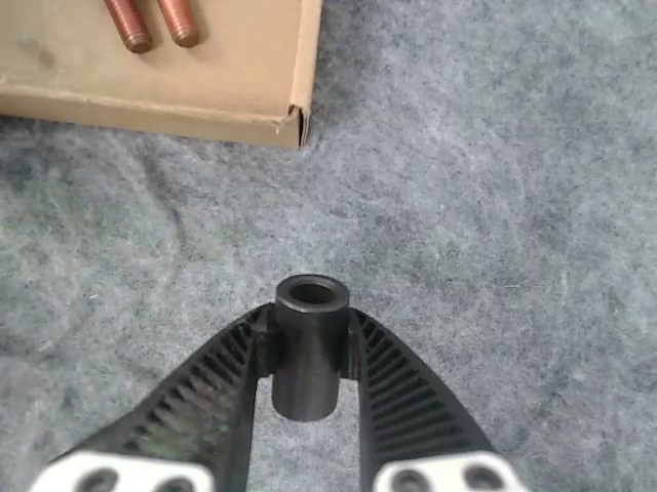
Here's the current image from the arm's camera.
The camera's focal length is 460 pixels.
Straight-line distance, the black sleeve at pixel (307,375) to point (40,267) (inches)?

Somewhere around 4.3 inches.

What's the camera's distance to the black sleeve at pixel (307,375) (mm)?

The black sleeve at pixel (307,375) sits about 122 millimetres away.

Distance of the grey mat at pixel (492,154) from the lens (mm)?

Approximately 174 millimetres.

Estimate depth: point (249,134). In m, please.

Looks like 0.158 metres.

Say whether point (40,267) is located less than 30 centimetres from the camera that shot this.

yes

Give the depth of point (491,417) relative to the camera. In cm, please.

It's 16.5 centimetres away.

